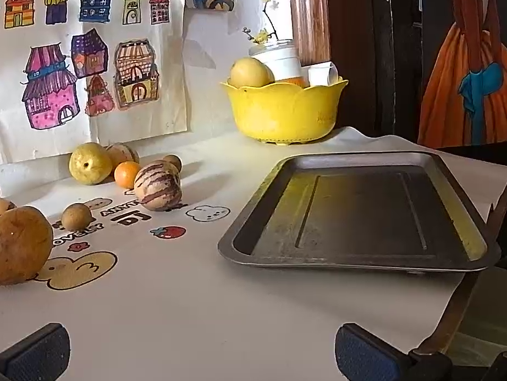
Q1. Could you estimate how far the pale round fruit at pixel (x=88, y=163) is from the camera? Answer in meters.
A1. 0.483 meters.

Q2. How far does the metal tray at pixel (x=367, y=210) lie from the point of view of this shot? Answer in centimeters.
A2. 36.2 centimeters.

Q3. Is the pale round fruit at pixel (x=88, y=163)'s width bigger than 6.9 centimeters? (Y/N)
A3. N.

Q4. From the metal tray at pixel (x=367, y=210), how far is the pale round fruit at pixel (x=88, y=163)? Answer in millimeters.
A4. 321 millimeters.

